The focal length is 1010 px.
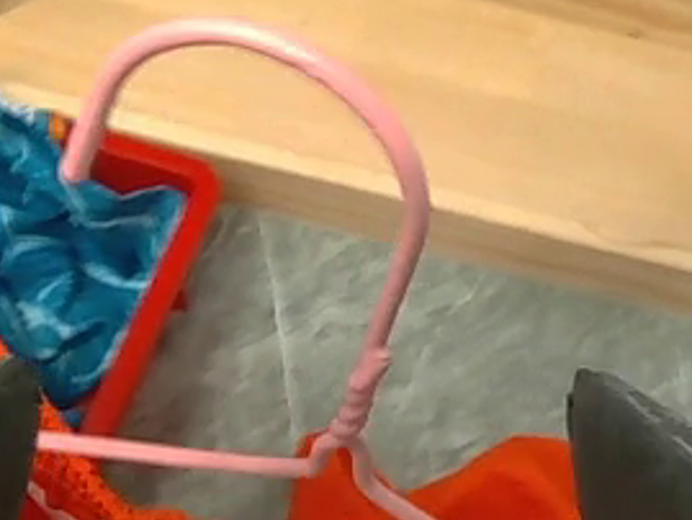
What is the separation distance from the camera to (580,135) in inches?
26.60

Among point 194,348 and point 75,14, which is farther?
point 75,14

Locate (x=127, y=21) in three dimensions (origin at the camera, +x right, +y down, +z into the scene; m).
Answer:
(-0.151, -0.164, 0.695)

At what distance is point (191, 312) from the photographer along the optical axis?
0.59m

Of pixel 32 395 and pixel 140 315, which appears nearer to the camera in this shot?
pixel 32 395

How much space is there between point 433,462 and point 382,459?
0.03 meters

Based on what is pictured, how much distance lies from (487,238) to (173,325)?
19.0cm

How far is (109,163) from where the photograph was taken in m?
0.55

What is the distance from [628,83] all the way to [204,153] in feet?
1.01

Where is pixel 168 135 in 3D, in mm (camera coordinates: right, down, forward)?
(-103, -72, 586)

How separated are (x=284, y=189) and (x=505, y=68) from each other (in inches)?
7.89

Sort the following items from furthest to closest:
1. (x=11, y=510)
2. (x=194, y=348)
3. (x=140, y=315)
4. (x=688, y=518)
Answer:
(x=194, y=348) > (x=140, y=315) > (x=11, y=510) > (x=688, y=518)

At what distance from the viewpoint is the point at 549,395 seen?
22.87 inches

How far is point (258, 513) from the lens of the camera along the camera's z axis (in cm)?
53.3

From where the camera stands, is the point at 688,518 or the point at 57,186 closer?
the point at 688,518

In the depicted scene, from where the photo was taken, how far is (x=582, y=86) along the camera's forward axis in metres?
0.70

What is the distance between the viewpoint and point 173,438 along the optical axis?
55.1 centimetres

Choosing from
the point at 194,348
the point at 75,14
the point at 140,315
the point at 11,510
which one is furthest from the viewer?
the point at 75,14

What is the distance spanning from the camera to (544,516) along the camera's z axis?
20.21 inches

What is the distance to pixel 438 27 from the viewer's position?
2.352 ft

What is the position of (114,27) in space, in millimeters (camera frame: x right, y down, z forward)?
(-159, -160, 692)

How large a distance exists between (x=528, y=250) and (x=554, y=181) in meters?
0.08

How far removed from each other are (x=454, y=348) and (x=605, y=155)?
180 mm
